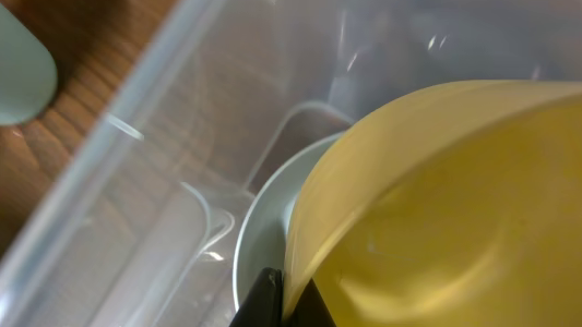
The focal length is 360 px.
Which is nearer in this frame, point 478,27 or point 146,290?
point 146,290

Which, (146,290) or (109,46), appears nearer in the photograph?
(146,290)

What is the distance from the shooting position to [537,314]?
0.131 metres

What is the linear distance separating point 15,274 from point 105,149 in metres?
0.086

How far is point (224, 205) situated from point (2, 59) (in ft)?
0.424

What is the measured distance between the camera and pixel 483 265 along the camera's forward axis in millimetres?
140

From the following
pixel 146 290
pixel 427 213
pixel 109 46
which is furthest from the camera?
pixel 109 46

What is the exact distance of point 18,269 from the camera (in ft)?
0.642

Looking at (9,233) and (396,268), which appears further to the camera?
(9,233)

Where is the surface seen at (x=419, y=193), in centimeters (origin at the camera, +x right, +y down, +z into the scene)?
(4.7, 1.1, 13.1)

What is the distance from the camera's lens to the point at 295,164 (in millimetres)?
147

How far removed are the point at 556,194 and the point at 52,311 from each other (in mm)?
248

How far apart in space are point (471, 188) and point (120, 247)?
182 millimetres

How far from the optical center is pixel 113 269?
0.648 feet

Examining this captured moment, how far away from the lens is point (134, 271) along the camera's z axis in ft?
0.649

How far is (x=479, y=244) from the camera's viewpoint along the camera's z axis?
0.139 meters

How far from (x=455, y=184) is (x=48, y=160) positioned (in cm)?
21.9

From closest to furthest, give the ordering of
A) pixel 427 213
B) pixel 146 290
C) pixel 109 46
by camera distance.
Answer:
pixel 427 213 < pixel 146 290 < pixel 109 46

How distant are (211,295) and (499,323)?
0.139m

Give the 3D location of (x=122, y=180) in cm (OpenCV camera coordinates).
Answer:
(-9.9, 1.0, 20.6)

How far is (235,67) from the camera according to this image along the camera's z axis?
0.716 feet

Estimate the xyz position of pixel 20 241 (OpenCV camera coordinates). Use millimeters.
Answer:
(-157, 45, 198)

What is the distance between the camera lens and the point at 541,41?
0.226 metres
